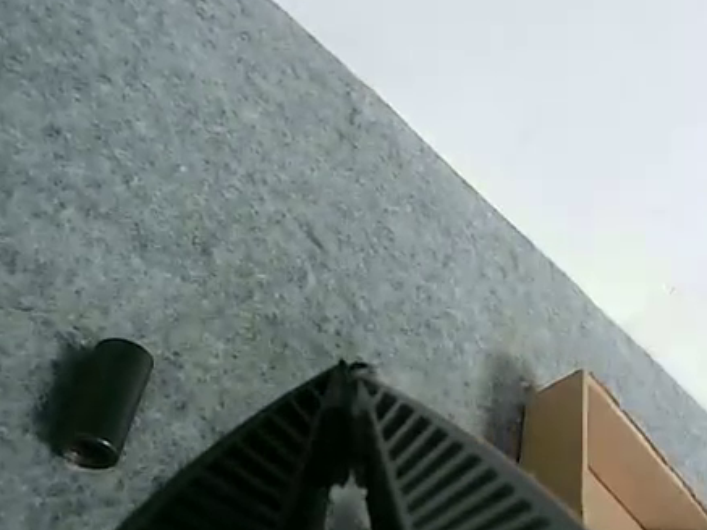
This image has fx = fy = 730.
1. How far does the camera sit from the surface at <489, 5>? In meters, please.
0.44 m
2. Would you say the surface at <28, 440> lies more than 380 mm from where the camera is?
no
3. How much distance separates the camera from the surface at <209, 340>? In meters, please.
0.26 m
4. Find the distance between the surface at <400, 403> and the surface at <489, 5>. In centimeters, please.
37 cm
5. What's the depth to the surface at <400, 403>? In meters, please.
0.12 m
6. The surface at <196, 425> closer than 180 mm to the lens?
no
